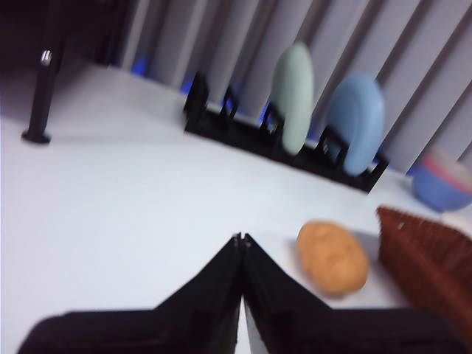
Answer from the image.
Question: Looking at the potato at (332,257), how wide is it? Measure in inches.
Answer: 3.5

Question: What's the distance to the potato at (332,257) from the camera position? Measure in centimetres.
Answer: 33.0

